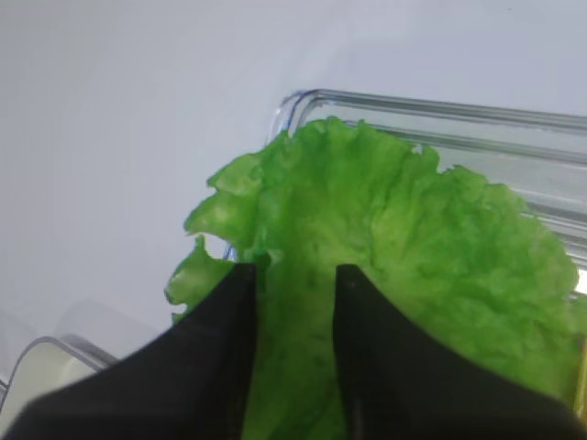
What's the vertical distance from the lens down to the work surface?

It's 19.1 cm up.

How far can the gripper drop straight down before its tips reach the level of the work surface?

I'd estimate 8.3 cm.

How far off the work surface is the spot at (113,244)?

It's 0.0 cm up.

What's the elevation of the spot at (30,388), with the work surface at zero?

Its height is 1.6 cm.

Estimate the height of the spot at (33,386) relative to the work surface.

It's 1.5 cm up.

